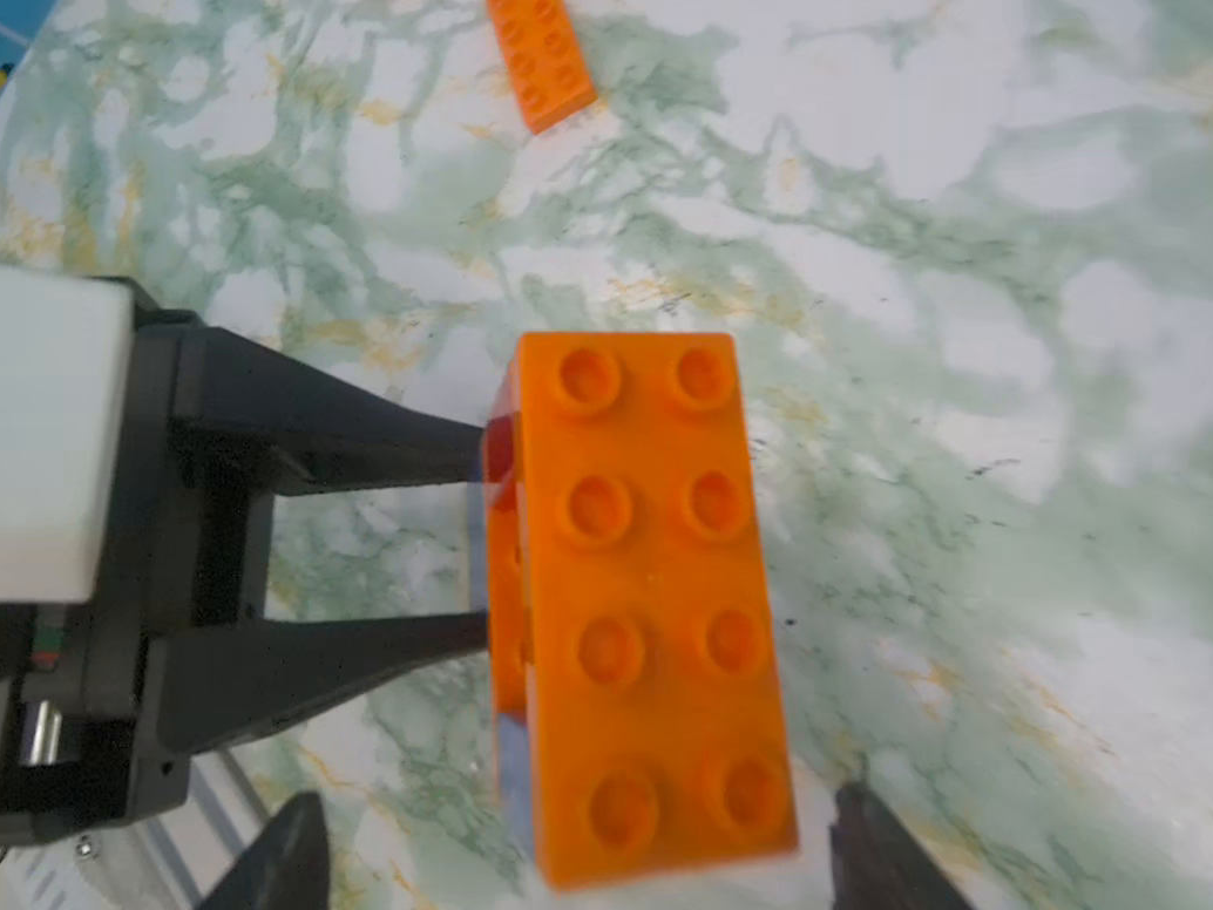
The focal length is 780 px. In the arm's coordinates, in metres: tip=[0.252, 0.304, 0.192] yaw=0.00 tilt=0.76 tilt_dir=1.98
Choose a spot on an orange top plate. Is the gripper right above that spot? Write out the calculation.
Orange top plate: pixel (649, 603)
Where the gripper would land: (599, 842)
Gap right in the picture ≈ 0.008 m
Gap up in the picture ≈ 0.027 m
Picture right, in the arm's axes = (cos(yaw), sin(yaw)) = (cos(0.00), sin(0.00)) = (1.000, 0.000)
Picture up, in the arm's axes = (-sin(yaw), cos(yaw)) = (0.000, 1.000)
Move = gap right · picture right + gap up · picture up = 0.008 · (1.000, 0.000) + 0.027 · (0.000, 1.000) = (0.008, 0.027) m
New position = tip + move = (0.252, 0.304) + (0.008, 0.027) = (0.260, 0.331) m
Distance to move = √(0.008² + 0.027²) = 0.028 m
Lined up (within 0.02 m)? 0.028 ≥ 0.02, so no
